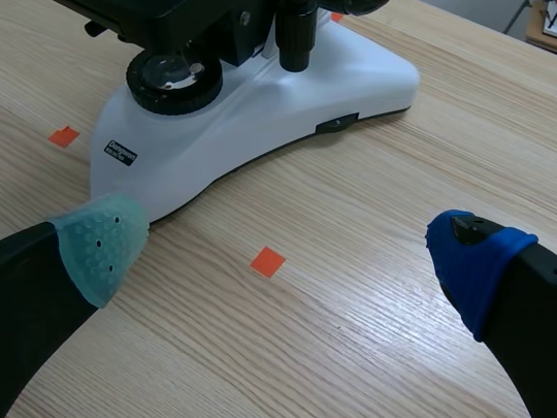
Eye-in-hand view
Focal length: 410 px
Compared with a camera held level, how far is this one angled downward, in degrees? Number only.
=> 59
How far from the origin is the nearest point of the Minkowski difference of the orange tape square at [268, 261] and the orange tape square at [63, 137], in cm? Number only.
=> 19.5
